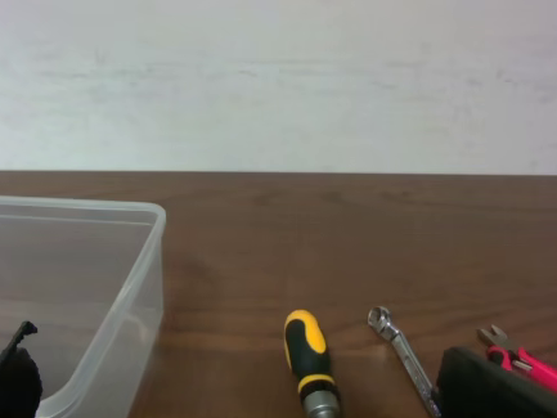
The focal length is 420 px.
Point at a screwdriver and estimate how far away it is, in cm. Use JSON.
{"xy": [305, 342], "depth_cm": 28.9}
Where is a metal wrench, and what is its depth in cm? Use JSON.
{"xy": [380, 319], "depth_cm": 34.0}
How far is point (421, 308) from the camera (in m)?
0.361
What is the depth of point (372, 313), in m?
0.352
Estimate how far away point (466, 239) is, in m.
0.454
